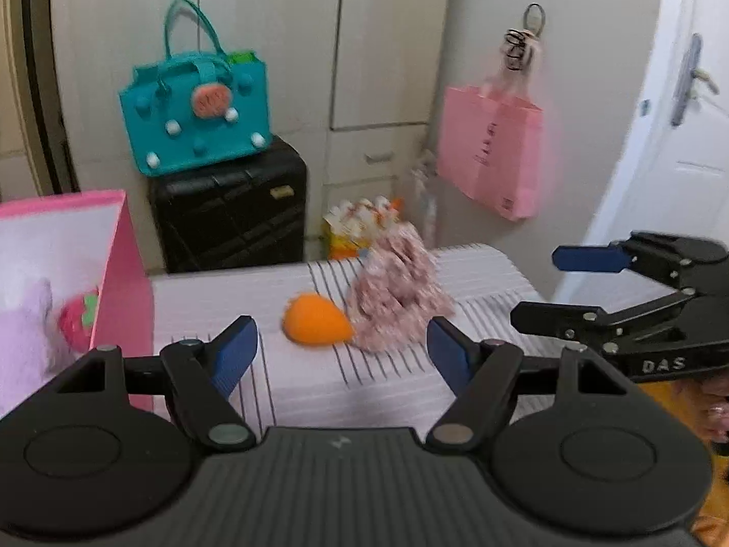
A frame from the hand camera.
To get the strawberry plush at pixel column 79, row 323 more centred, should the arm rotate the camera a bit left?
yes
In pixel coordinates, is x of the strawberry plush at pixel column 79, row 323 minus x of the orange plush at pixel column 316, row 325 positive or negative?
negative
